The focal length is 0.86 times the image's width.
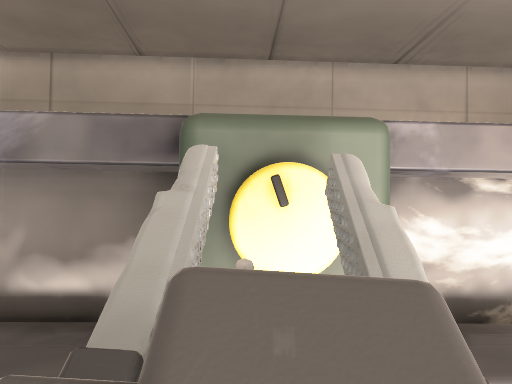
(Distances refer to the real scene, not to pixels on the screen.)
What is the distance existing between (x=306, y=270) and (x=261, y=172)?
4.6 cm

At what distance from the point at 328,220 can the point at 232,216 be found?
0.041 metres

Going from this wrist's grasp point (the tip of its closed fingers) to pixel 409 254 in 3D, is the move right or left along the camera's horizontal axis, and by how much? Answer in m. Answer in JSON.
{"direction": "right", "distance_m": 0.031}

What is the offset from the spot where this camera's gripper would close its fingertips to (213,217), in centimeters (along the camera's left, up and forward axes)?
(2.5, -2.0, 2.9)

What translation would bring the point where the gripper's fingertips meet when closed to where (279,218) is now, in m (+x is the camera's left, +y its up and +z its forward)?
(-0.004, -0.020, 0.021)

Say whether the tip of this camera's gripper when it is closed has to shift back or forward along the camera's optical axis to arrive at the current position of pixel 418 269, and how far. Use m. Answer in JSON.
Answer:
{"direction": "back", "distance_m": 0.064}

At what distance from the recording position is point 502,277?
26.5 centimetres

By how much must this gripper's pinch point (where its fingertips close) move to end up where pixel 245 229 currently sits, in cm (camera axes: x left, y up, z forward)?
(1.1, -2.4, 2.0)

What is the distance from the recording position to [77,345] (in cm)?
20.7

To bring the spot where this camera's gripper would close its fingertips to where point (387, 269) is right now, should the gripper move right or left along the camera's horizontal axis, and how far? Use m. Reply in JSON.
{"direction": "right", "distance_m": 0.024}

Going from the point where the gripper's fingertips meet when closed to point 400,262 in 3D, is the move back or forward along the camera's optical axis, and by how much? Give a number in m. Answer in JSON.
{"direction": "back", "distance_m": 0.062}

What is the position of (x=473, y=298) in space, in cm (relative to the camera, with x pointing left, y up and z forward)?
(-12.9, -6.3, 26.4)

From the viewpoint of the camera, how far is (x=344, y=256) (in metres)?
0.130

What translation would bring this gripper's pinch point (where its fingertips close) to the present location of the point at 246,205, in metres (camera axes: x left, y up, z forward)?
(0.010, -0.014, 0.020)

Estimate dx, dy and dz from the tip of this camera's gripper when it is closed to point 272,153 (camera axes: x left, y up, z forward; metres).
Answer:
(-0.001, 0.009, 0.031)

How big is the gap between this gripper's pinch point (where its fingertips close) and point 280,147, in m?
0.034

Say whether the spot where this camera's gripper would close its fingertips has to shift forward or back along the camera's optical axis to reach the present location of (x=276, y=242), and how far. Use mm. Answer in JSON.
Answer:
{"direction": "forward", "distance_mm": 20}

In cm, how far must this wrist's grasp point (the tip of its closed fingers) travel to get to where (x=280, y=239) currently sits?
3.6

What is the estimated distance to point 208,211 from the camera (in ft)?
0.452

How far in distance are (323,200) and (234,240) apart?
0.042m
